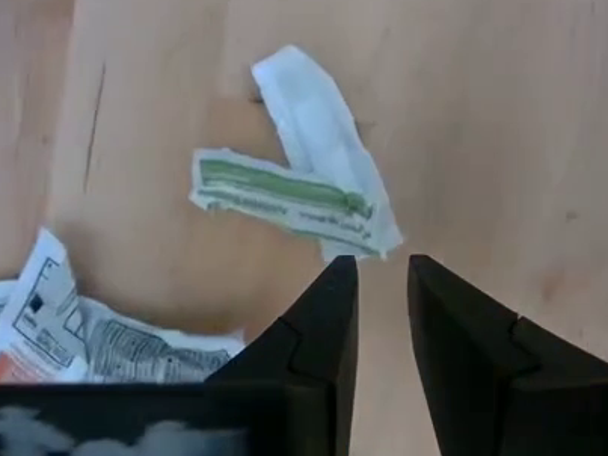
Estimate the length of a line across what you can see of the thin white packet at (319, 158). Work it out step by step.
Real span ≈ 1.8 cm
Edge pixels: (296, 170), (360, 140)
Apparent span = √((360 - 296)² + (170 - 140)²) = 71 px
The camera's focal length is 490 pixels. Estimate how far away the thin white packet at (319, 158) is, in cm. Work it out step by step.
Distance = focal length · real span / apparent span = 490 · 1.8 / 71 = 12.4 cm
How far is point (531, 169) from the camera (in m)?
0.123
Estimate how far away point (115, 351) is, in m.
0.136
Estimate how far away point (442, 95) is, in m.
0.125
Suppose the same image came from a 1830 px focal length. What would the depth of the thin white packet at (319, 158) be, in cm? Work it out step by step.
Distance = focal length · real span / apparent span = 1830 · 1.8 / 71 = 46.4 cm
